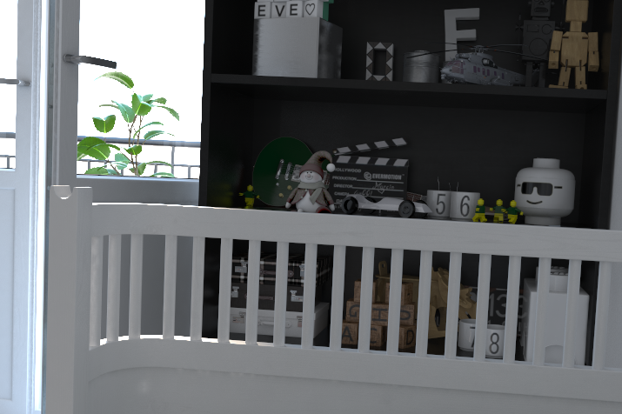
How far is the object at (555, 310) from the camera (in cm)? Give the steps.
Opposite edges: (556, 266), (556, 365)
Physical size ≈ 23.4 cm
Size in pixels = 365 - 266 = 99 px
Focal length ≈ 770 px
Distance from the camera = focal length * physical size / size in pixels = 770 * 23.4 / 99 = 182.0 cm
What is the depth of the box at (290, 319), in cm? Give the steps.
Opposite edges: (229, 325), (328, 318)
Physical size ≈ 24.8 cm
Size in pixels = sqrt((328 - 229)^2 + (325 - 318)^2) = 99 px
Distance from the camera = focal length * physical size / size in pixels = 770 * 24.8 / 99 = 192.9 cm
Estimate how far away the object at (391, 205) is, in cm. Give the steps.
Opposite edges: (342, 203), (430, 209)
Physical size ≈ 20.9 cm
Size in pixels = sqrt((430 - 342)^2 + (209 - 203)^2) = 88 px
Distance from the camera = focal length * physical size / size in pixels = 770 * 20.9 / 88 = 182.9 cm
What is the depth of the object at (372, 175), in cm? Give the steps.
Opposite edges: (325, 179), (407, 179)
Physical size ≈ 20.8 cm
Size in pixels = 407 - 325 = 82 px
Distance from the camera = focal length * physical size / size in pixels = 770 * 20.8 / 82 = 195.3 cm
